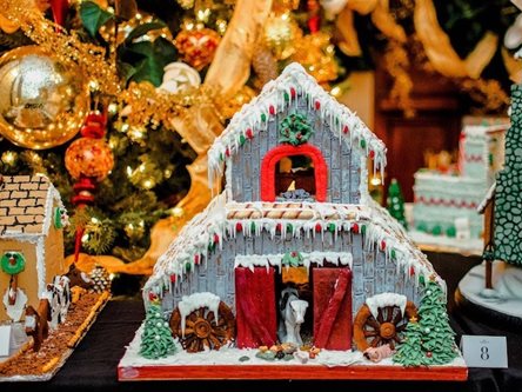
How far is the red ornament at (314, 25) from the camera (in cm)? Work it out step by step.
Endpoints: (314, 15), (313, 33)
Actual size ≈ 8.4 cm
Size in the image = √((314 − 313)² + (33 − 15)²) = 18 px
Focal length ≈ 760 px
Depth = focal length × actual size / size in the image = 760 × 8.4 / 18 = 354.7 cm
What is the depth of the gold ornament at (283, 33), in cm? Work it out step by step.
Endpoints: (283, 13), (283, 60)
Actual size ≈ 18.7 cm
Size in the image = 60 − 13 = 47 px
Depth = focal length × actual size / size in the image = 760 × 18.7 / 47 = 302.4 cm
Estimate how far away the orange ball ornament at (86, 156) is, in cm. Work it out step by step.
Endpoints: (64, 158), (113, 158)
Actual size ≈ 17.8 cm
Size in the image = 113 − 64 = 49 px
Depth = focal length × actual size / size in the image = 760 × 17.8 / 49 = 276.1 cm
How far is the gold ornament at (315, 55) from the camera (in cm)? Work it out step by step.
Endpoints: (320, 32), (320, 84)
Actual size ≈ 22.0 cm
Size in the image = 84 − 32 = 52 px
Depth = focal length × actual size / size in the image = 760 × 22.0 / 52 = 321.5 cm
